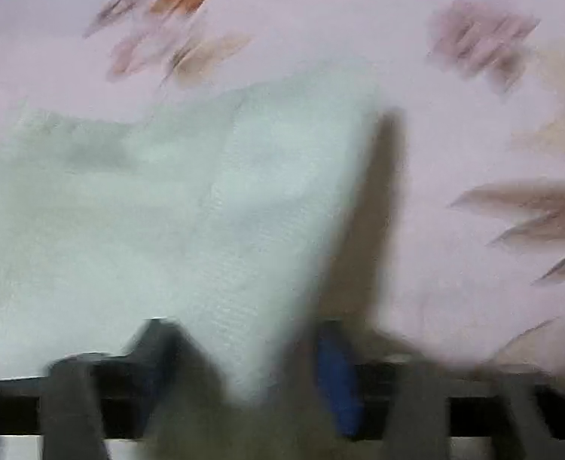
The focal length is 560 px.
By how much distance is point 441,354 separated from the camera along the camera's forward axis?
0.159 metres

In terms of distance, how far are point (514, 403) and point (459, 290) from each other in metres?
0.089

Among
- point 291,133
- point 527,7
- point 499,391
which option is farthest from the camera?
point 527,7

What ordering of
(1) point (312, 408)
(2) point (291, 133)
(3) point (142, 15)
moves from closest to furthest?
(1) point (312, 408) → (2) point (291, 133) → (3) point (142, 15)

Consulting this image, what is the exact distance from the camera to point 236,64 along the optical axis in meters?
0.279

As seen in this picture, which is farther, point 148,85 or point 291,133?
point 148,85

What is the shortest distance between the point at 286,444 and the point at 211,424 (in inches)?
0.84

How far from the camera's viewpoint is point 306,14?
0.918 feet

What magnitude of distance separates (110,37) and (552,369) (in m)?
0.331

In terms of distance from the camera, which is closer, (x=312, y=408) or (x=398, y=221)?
(x=312, y=408)

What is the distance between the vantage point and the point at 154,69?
0.310 metres

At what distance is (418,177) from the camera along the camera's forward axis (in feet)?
0.649

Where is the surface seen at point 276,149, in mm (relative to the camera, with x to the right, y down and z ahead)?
(-2, -26, 180)

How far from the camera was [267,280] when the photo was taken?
0.155 meters

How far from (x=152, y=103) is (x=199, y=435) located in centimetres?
20.0

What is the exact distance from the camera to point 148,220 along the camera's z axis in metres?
0.190

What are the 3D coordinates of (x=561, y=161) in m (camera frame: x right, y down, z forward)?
(0.097, -0.023, 0.177)

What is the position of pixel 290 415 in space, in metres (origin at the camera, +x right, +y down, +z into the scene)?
(0.002, 0.049, 0.144)

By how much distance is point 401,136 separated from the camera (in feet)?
0.694

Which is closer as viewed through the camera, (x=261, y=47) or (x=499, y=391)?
(x=499, y=391)

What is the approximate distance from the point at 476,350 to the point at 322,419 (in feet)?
0.163

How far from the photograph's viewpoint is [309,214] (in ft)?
0.527
